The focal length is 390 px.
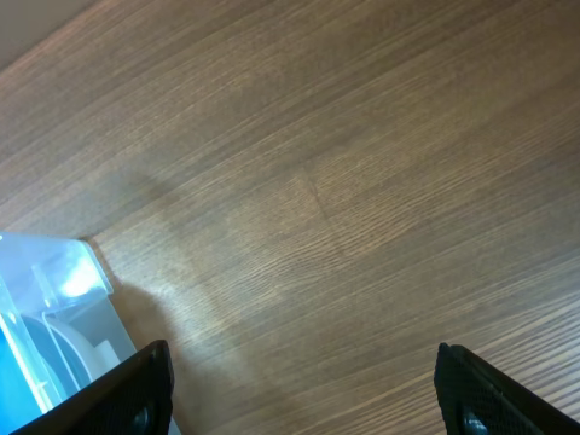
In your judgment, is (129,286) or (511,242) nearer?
(511,242)

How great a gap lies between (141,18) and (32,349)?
34.2 centimetres

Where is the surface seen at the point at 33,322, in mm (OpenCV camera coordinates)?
(-196, 80, 311)

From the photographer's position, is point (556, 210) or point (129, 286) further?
point (129, 286)

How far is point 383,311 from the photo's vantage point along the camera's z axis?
1.173 feet

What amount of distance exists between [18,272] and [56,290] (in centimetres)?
4.2

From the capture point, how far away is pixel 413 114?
359mm

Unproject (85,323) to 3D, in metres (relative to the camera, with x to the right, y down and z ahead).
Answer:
(-0.192, 0.100, 0.380)

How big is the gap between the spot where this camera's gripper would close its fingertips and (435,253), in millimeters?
284

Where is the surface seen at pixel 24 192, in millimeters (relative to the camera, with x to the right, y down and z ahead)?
(-299, -28, 459)

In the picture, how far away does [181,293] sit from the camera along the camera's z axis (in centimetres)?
40.7

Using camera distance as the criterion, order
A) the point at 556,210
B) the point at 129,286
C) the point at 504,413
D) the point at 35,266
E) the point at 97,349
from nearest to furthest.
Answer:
the point at 504,413 → the point at 556,210 → the point at 35,266 → the point at 97,349 → the point at 129,286

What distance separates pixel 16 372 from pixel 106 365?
0.100 m

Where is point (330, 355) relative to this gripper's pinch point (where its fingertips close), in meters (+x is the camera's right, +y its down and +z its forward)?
(0.033, 0.096, 0.273)

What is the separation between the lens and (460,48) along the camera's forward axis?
35.1cm

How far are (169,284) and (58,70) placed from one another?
27.6cm

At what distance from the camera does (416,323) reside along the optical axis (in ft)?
1.149

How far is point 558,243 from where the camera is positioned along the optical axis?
0.324 meters

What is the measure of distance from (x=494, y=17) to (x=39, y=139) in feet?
1.618

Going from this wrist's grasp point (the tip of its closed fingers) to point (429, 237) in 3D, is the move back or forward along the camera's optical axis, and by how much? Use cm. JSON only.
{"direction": "forward", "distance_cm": 25.6}

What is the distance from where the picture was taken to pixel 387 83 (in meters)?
0.366

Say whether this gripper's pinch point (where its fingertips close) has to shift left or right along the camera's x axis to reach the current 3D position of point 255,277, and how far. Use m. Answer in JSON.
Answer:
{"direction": "left", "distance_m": 0.039}

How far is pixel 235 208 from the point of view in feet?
1.303

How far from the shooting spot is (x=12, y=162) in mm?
465

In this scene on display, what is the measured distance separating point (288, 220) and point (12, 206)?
324 mm

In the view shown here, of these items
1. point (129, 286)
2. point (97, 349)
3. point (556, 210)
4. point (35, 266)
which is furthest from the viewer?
point (129, 286)

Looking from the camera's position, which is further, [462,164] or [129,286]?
[129,286]
